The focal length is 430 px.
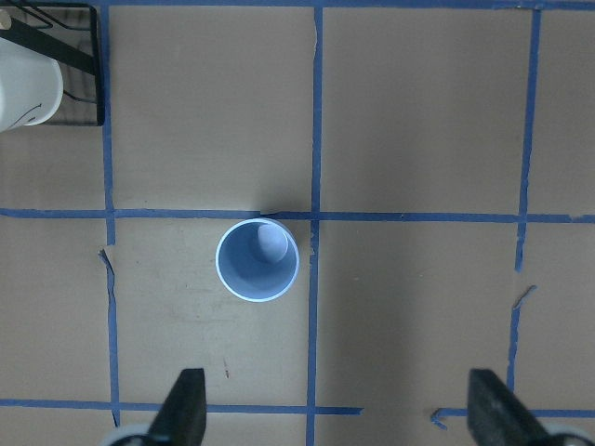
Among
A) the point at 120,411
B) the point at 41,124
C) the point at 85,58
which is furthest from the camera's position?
the point at 120,411

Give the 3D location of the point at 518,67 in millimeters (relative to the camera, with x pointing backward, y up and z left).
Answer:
(-483, 177, -245)

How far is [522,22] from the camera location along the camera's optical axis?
47.8 centimetres

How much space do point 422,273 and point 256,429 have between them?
0.918 feet

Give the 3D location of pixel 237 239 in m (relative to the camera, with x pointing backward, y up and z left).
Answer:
(-0.484, -0.016, 0.070)

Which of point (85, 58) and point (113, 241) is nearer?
point (85, 58)

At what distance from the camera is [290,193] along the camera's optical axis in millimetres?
502

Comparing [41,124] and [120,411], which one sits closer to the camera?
[41,124]

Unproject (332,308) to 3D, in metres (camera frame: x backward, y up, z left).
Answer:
(-0.515, -0.100, -0.039)

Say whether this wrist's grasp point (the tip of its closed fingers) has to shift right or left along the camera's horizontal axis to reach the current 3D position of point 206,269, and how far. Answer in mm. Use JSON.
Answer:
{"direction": "left", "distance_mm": 123}

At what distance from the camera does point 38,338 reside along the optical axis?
1.717 ft

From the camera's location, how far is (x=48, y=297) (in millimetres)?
518

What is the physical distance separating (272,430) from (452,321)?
0.257 meters

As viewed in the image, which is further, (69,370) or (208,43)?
(69,370)

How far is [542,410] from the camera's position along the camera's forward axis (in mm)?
524

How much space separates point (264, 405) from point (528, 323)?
333mm

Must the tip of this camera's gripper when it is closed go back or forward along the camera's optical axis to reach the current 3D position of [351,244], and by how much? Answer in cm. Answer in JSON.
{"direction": "forward", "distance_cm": 34.7}

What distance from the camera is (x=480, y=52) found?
0.482 metres

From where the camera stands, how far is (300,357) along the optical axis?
522mm

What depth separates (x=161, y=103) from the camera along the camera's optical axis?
493mm

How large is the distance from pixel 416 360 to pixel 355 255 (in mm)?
147

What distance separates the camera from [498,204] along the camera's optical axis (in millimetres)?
499

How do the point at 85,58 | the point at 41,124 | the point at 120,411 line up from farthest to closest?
the point at 120,411 → the point at 41,124 → the point at 85,58

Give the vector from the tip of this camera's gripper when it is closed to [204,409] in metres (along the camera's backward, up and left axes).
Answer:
(0.015, -0.005, 0.045)

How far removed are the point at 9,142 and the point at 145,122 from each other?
0.161 meters

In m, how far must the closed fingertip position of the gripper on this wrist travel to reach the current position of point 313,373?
0.384

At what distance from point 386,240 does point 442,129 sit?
0.463 feet
